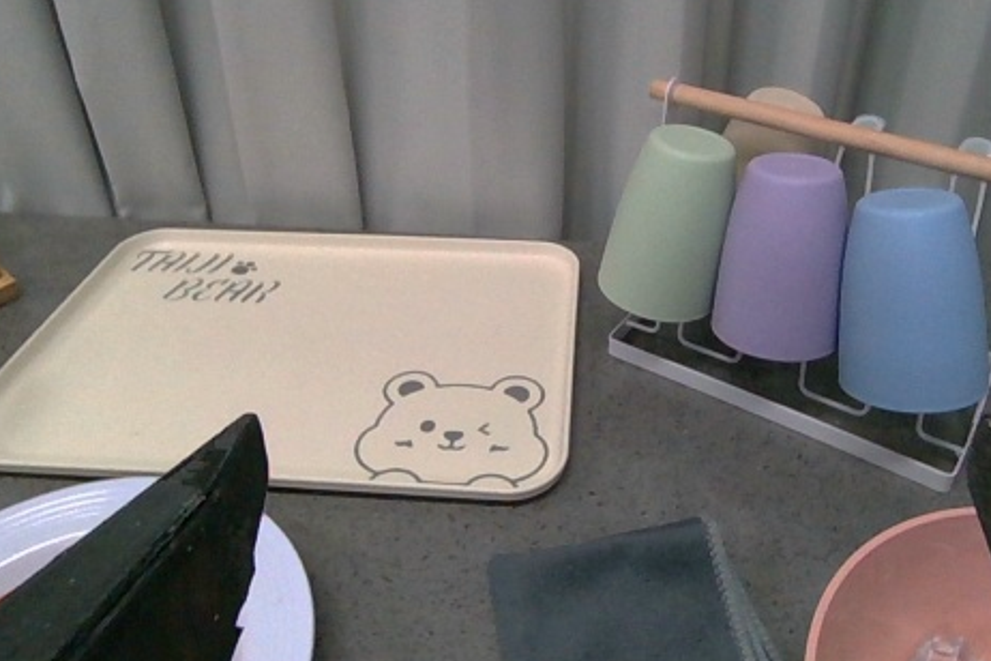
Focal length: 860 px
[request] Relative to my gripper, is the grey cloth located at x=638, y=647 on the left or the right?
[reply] right
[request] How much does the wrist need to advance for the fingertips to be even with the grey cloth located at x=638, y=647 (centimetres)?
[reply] ~17 cm
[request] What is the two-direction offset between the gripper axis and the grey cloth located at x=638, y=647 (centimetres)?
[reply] right 4 cm; down 29 cm
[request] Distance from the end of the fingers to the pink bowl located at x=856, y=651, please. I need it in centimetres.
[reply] ~30 cm
